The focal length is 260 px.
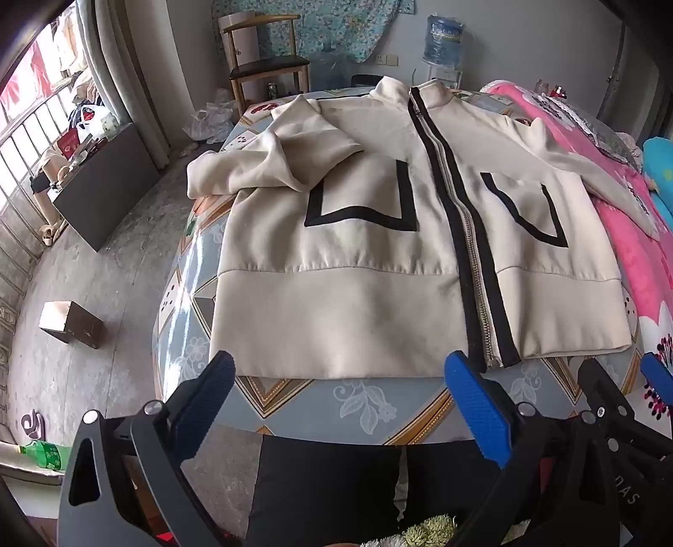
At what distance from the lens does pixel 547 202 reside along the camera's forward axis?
23.6 cm

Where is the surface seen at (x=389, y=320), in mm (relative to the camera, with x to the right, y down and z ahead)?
(41, 29, 198)

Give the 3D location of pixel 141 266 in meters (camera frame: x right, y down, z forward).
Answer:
(-0.808, -0.071, 0.849)

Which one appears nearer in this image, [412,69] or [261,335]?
[261,335]

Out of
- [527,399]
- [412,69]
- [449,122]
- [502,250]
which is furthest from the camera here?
[412,69]

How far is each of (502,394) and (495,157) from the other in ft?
1.102

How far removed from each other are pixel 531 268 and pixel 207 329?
0.309 m

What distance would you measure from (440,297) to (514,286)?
0.235 feet

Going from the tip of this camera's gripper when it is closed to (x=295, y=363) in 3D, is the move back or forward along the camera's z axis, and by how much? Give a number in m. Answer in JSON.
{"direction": "forward", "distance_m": 0.054}

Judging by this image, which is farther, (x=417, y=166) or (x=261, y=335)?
(x=417, y=166)

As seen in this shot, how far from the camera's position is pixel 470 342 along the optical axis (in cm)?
18.4

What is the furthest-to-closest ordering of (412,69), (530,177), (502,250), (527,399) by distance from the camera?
(412,69) → (530,177) → (502,250) → (527,399)

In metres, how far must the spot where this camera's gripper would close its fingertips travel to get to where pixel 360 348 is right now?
0.060

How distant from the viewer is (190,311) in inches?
8.67

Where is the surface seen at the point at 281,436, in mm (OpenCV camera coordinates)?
(-43, 117, 171)

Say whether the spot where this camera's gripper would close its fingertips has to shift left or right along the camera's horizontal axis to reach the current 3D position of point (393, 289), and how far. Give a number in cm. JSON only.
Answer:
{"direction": "right", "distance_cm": 4.6}

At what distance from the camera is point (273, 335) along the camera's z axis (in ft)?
0.635

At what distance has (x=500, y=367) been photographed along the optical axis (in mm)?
182

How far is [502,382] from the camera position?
17.6 cm

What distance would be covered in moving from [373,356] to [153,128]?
1.688 meters

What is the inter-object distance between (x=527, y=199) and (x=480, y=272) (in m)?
0.135

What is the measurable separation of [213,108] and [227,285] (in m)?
1.552

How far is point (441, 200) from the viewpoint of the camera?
24.6 cm

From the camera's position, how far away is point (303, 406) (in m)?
0.180

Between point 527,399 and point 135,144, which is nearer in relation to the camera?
point 527,399

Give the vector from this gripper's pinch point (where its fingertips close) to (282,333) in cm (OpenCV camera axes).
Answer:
(-4.2, 0.4, 6.4)

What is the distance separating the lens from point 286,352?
0.188 meters
